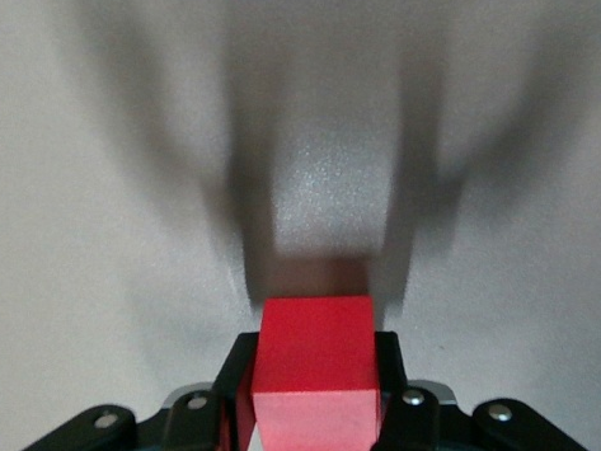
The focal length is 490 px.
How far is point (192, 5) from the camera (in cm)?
11.9
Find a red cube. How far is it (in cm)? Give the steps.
Position in the image: (317, 393)
Opposite edges: (253, 379), (377, 375)
Size in the image = √((377 − 253)² + (379 − 375)²) = 124 px
Real size ≈ 3.5 cm
Distance from the camera = focal length × real size ÷ size in the image = 490 × 3.5 ÷ 124 = 13.8 cm
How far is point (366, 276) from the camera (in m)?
0.164
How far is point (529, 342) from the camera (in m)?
0.181
